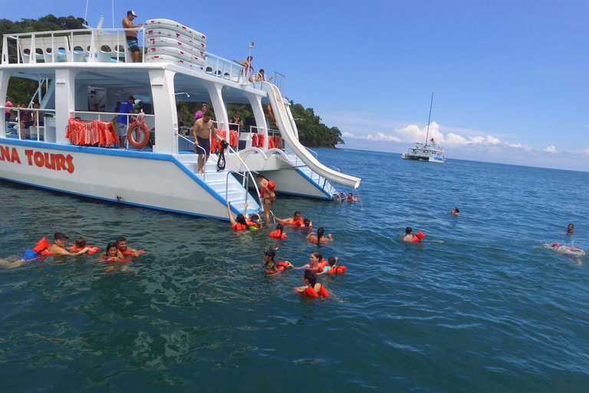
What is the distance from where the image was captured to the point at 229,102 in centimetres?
2108

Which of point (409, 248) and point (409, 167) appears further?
point (409, 167)

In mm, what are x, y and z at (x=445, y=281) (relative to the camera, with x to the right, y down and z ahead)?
(3629, 2040, 9062)

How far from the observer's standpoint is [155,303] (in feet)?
21.7

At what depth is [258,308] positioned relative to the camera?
6715 millimetres

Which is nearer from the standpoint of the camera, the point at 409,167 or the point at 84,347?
the point at 84,347

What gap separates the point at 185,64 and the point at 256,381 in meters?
11.3

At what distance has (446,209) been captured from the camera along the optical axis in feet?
70.3

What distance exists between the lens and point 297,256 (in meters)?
9.81

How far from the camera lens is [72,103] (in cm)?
1352

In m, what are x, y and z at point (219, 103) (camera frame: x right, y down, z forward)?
(-2.86, -3.57, 14.41)

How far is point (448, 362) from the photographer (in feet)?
18.7

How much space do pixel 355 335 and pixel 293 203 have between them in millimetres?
11221

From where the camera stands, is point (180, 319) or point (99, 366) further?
point (180, 319)

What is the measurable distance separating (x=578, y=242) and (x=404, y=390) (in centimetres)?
1522

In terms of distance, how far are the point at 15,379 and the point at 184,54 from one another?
11.1 meters

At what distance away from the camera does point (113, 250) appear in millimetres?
8141

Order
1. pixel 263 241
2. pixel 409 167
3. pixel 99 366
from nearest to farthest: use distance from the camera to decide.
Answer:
pixel 99 366, pixel 263 241, pixel 409 167

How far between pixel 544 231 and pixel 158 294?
17.6 metres

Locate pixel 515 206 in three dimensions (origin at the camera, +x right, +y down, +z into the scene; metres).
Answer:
(15.89, 0.69, 27.03)

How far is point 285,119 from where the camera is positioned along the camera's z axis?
56.7 ft

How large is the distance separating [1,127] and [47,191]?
3.54 metres

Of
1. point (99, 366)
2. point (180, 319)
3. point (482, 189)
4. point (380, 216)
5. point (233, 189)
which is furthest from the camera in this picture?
point (482, 189)
